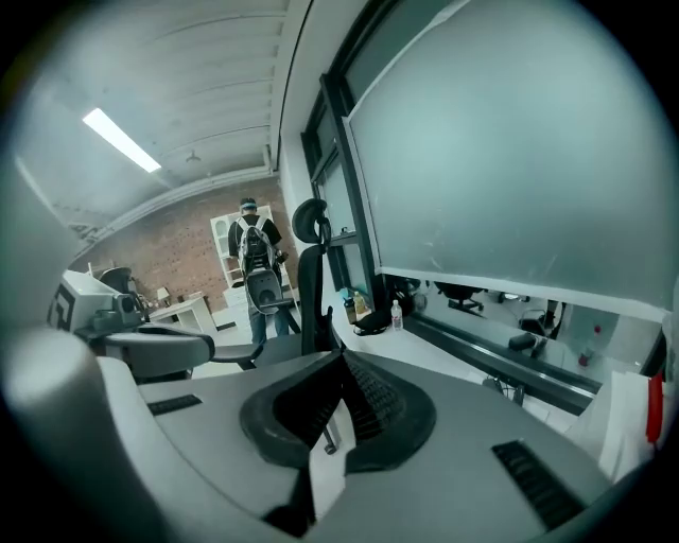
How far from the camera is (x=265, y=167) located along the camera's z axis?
231.1 centimetres

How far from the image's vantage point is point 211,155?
1.767 metres

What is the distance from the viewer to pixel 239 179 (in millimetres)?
2309

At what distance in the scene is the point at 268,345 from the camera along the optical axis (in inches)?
38.69

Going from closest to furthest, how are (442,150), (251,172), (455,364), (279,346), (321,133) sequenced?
(442,150)
(455,364)
(279,346)
(321,133)
(251,172)

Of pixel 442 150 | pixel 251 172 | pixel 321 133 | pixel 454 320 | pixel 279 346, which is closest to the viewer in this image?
pixel 442 150

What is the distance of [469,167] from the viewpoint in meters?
0.466

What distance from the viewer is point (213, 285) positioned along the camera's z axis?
7.992ft

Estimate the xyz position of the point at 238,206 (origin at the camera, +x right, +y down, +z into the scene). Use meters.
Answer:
(-1.836, -1.185, 2.458)

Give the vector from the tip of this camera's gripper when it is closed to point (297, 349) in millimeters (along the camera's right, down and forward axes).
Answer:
(-253, 404, 779)

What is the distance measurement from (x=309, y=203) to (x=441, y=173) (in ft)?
1.971

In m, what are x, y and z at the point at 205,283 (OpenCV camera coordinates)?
(-2.438, 0.197, 2.376)

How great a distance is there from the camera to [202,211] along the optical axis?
223.3 cm

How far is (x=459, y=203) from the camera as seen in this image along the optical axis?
1.850 feet

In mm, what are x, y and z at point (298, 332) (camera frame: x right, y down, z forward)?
(-316, 444, 1130)

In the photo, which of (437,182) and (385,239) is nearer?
(437,182)

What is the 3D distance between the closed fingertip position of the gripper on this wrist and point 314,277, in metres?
0.483

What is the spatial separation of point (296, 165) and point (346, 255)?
53.39 inches

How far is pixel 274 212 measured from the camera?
105.98 inches

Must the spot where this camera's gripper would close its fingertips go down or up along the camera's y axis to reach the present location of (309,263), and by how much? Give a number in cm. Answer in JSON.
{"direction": "up", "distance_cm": 8.3}

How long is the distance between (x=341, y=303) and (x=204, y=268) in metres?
2.536

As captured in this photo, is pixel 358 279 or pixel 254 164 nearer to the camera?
pixel 358 279

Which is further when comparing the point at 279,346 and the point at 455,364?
the point at 279,346

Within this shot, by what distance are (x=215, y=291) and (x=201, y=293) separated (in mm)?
295

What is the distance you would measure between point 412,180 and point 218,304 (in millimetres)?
3332

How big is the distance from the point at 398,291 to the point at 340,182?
113.8cm

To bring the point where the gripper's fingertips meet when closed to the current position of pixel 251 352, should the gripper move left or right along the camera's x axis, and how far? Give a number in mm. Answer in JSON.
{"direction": "left", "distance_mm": 307}
